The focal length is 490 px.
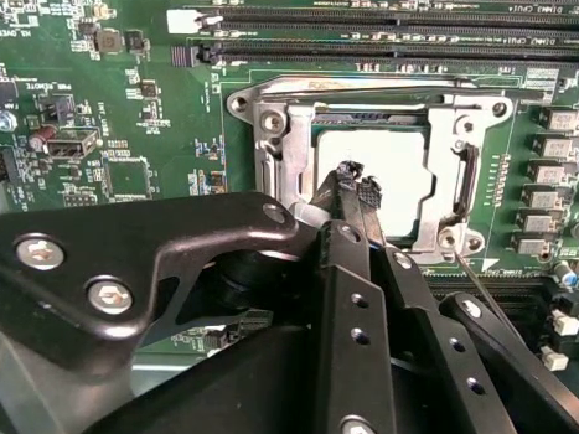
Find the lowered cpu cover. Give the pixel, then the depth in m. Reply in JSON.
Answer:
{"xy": [459, 171], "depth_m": 0.182}

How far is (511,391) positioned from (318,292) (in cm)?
4.4

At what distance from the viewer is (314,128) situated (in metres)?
0.18

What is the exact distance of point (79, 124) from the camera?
0.18m

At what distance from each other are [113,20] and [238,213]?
103mm

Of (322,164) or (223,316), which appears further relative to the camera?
(322,164)

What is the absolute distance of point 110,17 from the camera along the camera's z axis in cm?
16.9

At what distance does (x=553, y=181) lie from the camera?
180 millimetres

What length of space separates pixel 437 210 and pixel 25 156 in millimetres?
160

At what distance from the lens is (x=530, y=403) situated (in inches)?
3.62

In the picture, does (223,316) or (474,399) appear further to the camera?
(223,316)

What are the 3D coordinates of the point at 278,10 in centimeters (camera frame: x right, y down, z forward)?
(-0.4, -6.8, 16.3)

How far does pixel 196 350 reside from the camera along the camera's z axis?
22.9 centimetres

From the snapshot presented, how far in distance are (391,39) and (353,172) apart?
4.8 cm

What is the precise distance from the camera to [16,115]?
18.5 centimetres

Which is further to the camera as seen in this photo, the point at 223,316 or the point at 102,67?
the point at 102,67

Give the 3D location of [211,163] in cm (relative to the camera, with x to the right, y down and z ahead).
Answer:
(-3.0, -2.1, 19.0)

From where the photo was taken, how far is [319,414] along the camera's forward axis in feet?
0.21
